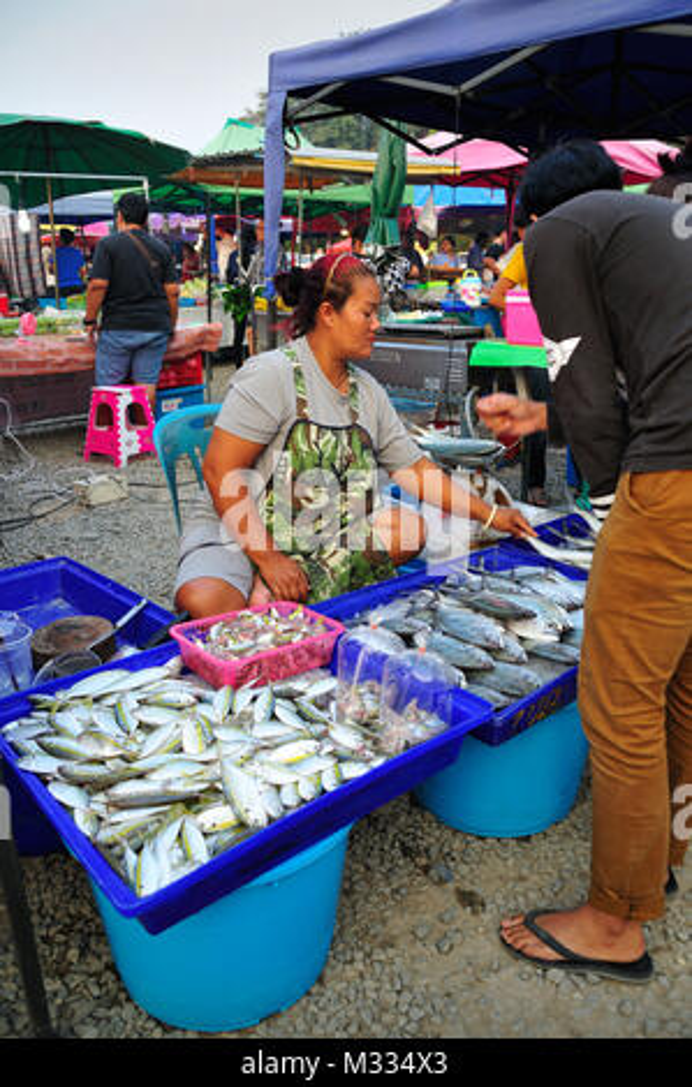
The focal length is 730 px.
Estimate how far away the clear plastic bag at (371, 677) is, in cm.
232.0
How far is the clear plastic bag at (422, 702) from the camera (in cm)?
217.0
